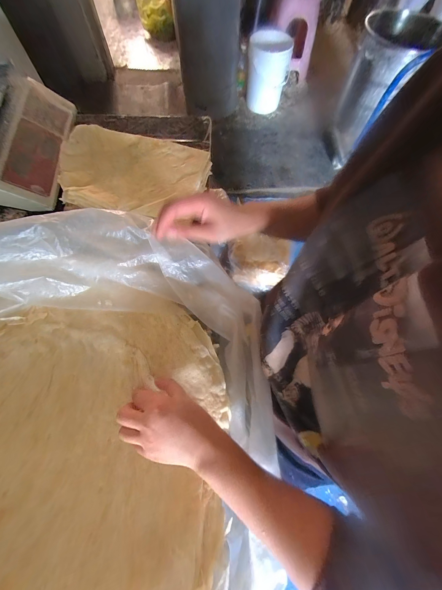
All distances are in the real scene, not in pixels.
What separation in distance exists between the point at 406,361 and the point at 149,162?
54.3 cm

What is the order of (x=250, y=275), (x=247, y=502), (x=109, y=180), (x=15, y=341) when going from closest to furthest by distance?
(x=247, y=502) < (x=15, y=341) < (x=109, y=180) < (x=250, y=275)

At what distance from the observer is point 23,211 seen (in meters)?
0.493

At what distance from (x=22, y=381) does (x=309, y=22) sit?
2.776 meters

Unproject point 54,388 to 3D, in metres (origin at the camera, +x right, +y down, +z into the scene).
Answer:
(-0.251, 0.140, 0.348)

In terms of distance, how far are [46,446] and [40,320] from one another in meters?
0.194

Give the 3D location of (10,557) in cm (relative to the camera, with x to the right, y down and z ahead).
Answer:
(-25.7, 31.9, 28.1)

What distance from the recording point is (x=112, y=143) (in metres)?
0.499

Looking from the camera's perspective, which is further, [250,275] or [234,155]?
[234,155]

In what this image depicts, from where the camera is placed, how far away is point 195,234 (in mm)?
332

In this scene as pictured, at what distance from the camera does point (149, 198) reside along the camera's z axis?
0.461 m

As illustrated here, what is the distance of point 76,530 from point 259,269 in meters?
0.798

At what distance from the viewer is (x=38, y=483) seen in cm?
31.0

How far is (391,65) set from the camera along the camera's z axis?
3.924 ft

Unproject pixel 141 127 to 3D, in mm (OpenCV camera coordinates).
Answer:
(-215, -452, 624)

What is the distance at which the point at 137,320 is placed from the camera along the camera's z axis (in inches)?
15.28

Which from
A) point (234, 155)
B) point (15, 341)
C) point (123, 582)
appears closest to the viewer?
point (123, 582)

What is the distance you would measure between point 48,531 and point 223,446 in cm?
25.1

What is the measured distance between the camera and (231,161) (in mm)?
1590

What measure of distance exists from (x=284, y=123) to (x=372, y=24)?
64.1 cm

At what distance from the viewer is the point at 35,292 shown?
14.65 inches

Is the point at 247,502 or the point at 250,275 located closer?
the point at 247,502
